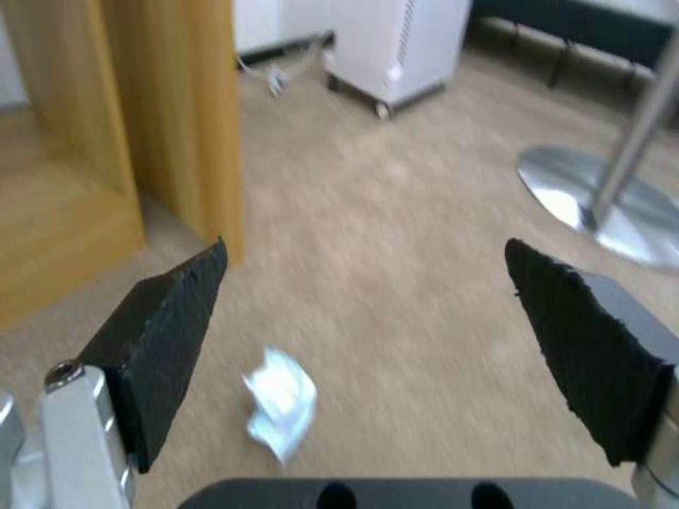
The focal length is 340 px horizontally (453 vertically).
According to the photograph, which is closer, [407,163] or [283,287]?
[283,287]

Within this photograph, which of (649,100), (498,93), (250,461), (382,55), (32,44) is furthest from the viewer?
(498,93)

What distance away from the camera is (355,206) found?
0.837 m

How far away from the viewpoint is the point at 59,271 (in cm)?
57.0

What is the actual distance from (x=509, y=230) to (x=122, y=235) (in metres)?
0.844

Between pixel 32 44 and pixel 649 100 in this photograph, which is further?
pixel 649 100

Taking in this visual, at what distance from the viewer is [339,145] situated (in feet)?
3.368

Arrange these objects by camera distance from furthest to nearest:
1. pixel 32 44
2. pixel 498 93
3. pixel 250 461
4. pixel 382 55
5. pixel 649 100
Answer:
pixel 498 93
pixel 382 55
pixel 649 100
pixel 32 44
pixel 250 461

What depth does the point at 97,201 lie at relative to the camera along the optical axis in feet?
1.987

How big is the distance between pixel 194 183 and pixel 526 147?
1073 mm

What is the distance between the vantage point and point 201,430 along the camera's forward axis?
46.8 centimetres

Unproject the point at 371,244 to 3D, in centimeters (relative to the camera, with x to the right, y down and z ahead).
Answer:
(7.0, -1.2, 75.4)

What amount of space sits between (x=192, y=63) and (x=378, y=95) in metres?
0.775

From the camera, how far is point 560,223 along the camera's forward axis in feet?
2.930

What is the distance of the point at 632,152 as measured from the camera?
2.847 ft

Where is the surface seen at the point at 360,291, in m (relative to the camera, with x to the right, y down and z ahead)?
(0.040, 0.056, 0.663)

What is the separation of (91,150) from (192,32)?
292 millimetres

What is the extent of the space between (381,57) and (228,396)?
3.084 feet

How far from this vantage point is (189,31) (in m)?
0.501

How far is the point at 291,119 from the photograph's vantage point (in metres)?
1.101

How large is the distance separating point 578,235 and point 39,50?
1179 mm

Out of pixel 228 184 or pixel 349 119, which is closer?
pixel 228 184

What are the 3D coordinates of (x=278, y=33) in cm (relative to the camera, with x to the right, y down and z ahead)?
(-25.6, -68.7, 144.8)
